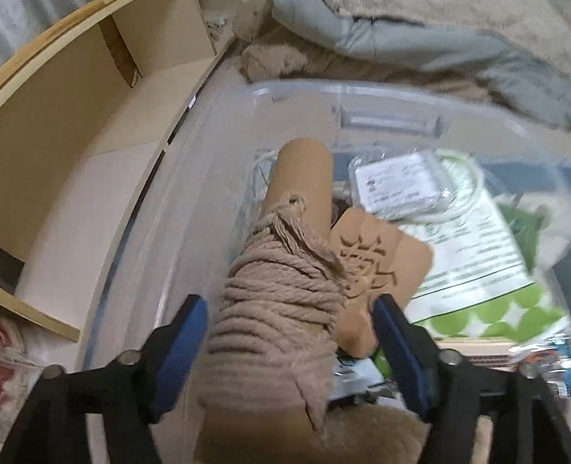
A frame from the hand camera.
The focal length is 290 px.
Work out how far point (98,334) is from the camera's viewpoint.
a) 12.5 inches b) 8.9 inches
a

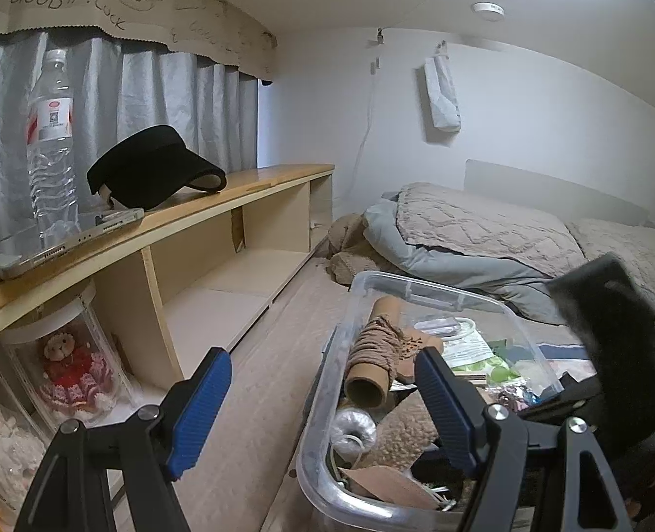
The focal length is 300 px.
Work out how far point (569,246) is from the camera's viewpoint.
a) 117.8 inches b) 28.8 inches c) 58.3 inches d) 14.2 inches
b

